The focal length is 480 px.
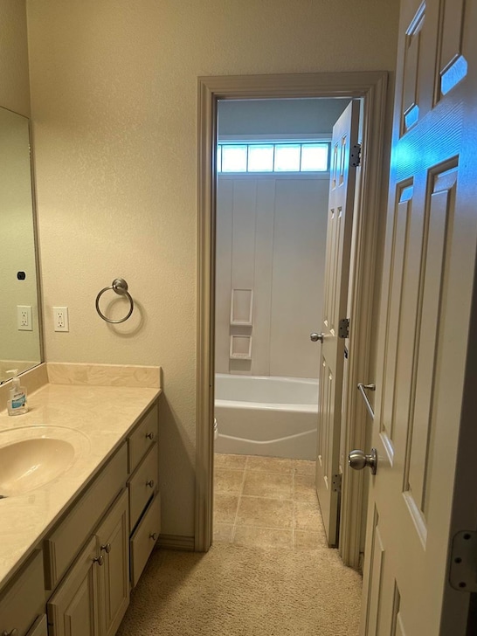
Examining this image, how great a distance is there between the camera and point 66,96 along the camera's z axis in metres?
2.11

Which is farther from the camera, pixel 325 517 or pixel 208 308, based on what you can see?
pixel 325 517

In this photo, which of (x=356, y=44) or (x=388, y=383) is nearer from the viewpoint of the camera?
(x=388, y=383)

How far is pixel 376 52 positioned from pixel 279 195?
6.46 feet

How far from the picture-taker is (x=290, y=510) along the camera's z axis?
280 centimetres

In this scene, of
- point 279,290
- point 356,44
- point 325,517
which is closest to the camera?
point 356,44

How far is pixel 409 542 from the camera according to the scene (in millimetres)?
937

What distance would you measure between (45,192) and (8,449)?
118 cm

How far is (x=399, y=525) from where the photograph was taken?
102cm

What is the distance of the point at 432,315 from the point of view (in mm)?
855

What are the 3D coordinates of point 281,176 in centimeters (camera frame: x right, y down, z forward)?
(34, -112, 389)

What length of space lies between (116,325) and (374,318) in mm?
1172

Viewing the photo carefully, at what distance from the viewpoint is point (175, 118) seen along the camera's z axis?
208 cm

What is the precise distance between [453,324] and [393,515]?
561mm

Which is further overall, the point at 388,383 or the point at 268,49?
the point at 268,49

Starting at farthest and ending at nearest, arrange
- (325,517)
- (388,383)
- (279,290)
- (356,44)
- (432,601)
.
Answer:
(279,290)
(325,517)
(356,44)
(388,383)
(432,601)

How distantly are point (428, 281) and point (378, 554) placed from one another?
75 cm

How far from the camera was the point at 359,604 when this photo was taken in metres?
2.08

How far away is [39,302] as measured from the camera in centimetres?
226

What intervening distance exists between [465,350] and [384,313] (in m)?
0.63

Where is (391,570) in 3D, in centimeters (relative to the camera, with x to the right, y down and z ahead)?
(34, 56, 107)

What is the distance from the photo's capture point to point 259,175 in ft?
12.8

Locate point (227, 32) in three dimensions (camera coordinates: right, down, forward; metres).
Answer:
(-0.05, -1.18, 2.01)
